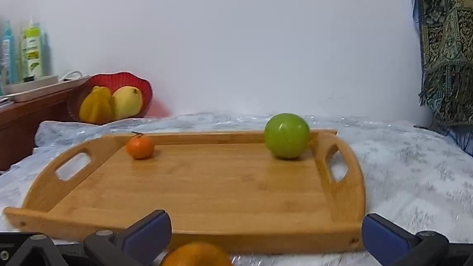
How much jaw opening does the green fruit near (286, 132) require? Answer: 58 mm
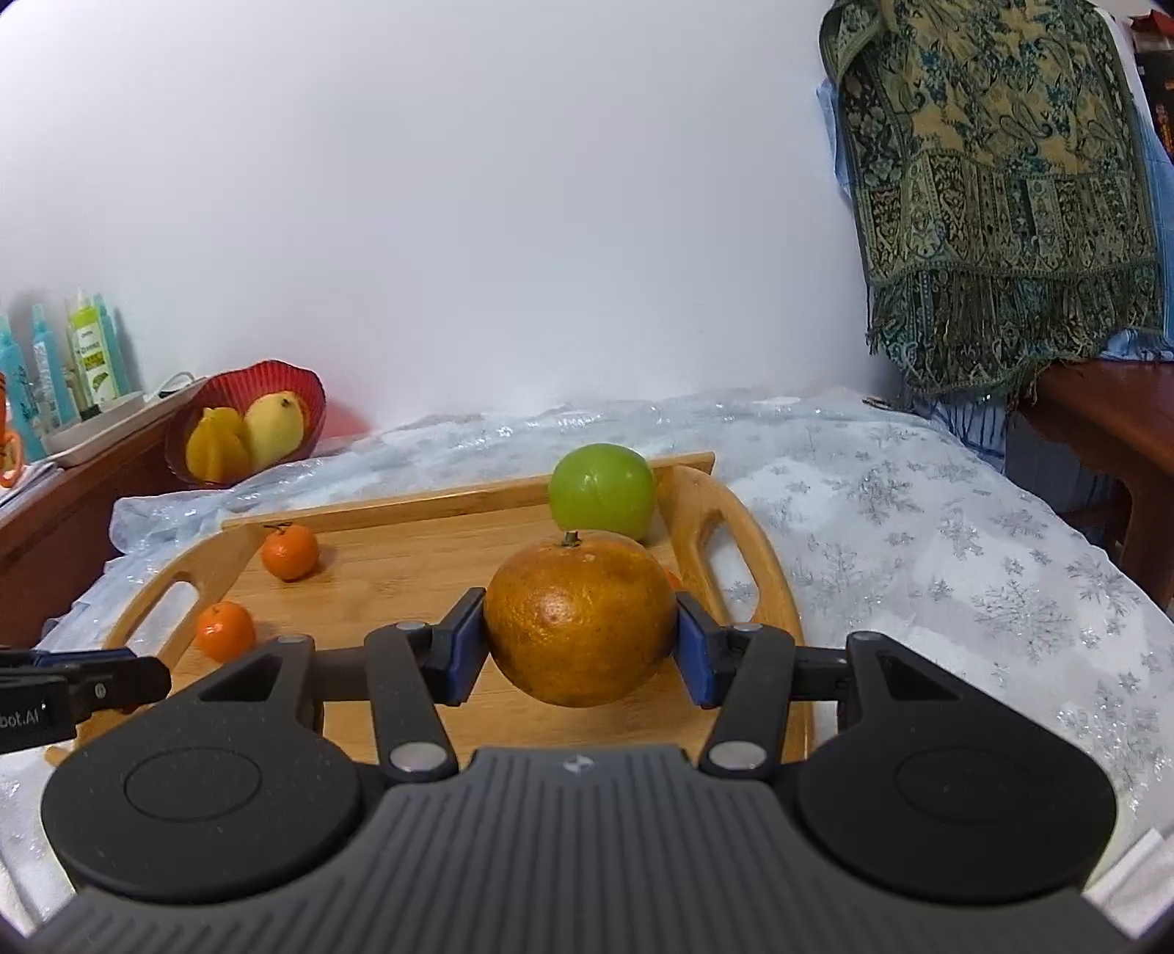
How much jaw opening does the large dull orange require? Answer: 44 mm
